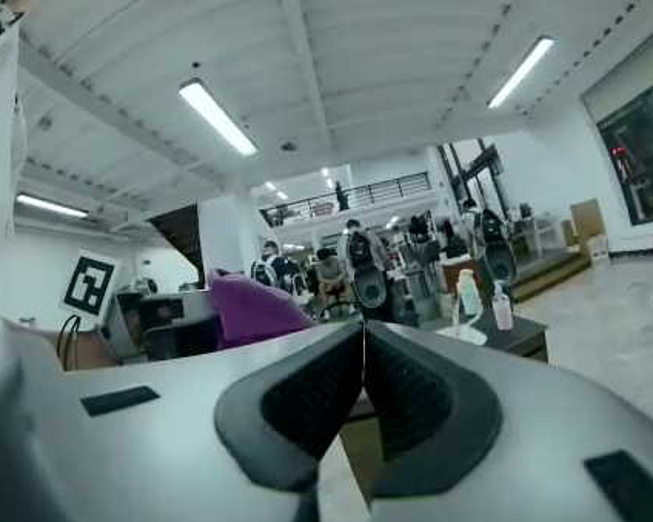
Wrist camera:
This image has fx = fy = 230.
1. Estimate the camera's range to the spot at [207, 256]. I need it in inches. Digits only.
149.0
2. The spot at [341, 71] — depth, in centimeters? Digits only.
171.6
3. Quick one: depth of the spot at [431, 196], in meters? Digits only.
4.605
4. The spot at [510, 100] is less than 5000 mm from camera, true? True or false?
true
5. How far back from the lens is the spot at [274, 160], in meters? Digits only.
3.353
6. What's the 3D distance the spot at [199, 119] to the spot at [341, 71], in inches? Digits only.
60.7
